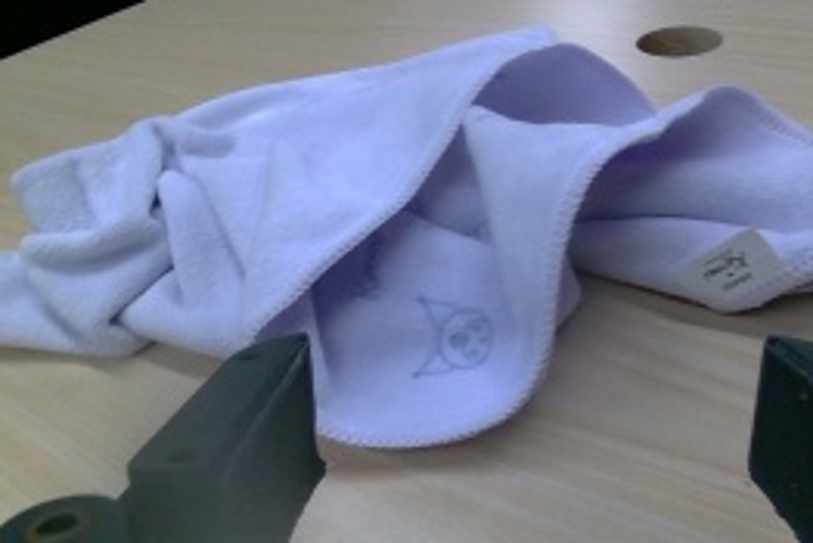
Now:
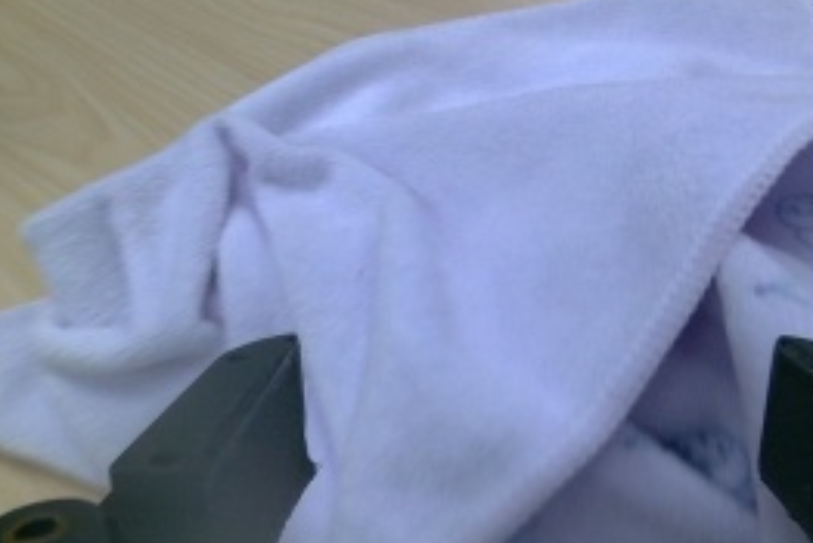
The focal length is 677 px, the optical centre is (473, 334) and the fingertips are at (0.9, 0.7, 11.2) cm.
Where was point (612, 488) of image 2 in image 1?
[419, 250]
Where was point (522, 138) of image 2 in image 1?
[362, 109]
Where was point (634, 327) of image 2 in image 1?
[419, 155]
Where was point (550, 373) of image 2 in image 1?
[381, 185]
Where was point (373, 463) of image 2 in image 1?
[271, 231]
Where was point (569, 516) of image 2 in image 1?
[395, 272]
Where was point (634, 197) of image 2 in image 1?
[422, 112]
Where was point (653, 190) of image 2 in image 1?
[431, 105]
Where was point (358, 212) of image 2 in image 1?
[255, 156]
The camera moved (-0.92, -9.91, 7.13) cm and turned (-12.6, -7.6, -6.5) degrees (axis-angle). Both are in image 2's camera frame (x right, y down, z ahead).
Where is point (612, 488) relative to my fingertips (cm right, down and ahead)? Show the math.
Match in image 1: (419, 250)
Lens distortion: small
Without the rotation = (419, 250) rotated by (12.6, 7.6, 6.5) degrees = (528, 91)
Shift in y = 91 - 488 = -397 px
Pixels from centre = 91 - 334 = -243 px
Depth = (focal length · move down - pixels from centre · move ahead) / shift = (677 · (-9.91) - (-243) · 7.13) / (-397) = (-6709.07 - (-1732.59)) / (-397) = -4976.48 / (-397) = 12.5 cm
Right of the camera = (x - centre x) · depth / focal length = (612 - 473) · 12.5 / 677 = 2.6 cm
Down from the camera = (y - centre y) · depth / focal length = (488 - 334) · 12.5 / 677 = 2.8 cm
Offset = (right, down, depth) - fingertips = (2.6, 2.8, 12.5) - (0.9, 0.7, 11.2) = (1.7, 2.1, 1.3) cm
Would closing now pinch that exact spot? no
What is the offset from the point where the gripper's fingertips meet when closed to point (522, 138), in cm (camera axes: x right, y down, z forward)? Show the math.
Match in image 1: (362, 109)
Lens distortion: small
Without the rotation = (362, 109) rotated by (12.6, 7.6, 6.5) degrees = (484, -76)
Shift in y = -76 - 138 = -214 px
Pixels from centre = -76 - 334 = -410 px
Depth = (focal length · move down - pixels from centre · move ahead) / shift = (677 · (-9.91) - (-410) · 7.13) / (-214) = (-6709.07 - (-2923.3)) / (-214) = -3785.77 / (-214) = 17.7 cm
Right of the camera = (x - centre x) · depth / focal length = (522 - 473) · 17.7 / 677 = 1.3 cm
Down from the camera = (y - centre y) · depth / focal length = (138 - 334) · 17.7 / 677 = -5.1 cm
Offset = (right, down, depth) - fingertips = (1.3, -5.1, 17.7) - (0.9, 0.7, 11.2) = (0.4, -5.8, 6.5) cm
Would closing now pinch that exact spot? no
